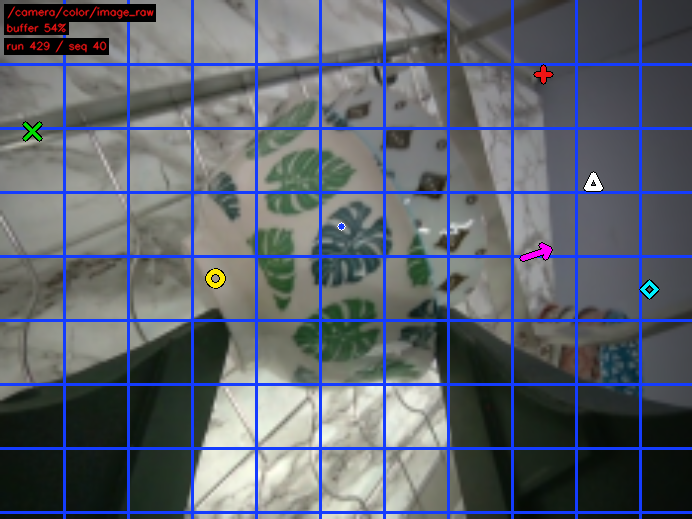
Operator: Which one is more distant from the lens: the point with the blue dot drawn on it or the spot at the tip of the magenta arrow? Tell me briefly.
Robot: The farther one is the spot at the tip of the magenta arrow.
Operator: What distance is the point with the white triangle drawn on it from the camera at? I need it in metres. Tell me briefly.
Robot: 0.631m, roughly.
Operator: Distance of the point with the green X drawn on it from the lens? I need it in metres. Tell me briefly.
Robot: The camera is 0.183m from the point with the green X drawn on it.
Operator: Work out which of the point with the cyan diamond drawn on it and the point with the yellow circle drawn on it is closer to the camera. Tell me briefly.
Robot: The point with the yellow circle drawn on it is closer to the camera.
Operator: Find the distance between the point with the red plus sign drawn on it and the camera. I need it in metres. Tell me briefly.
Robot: Approximately 0.652m.
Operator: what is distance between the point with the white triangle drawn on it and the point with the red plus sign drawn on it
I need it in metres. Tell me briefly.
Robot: approx 0.184m
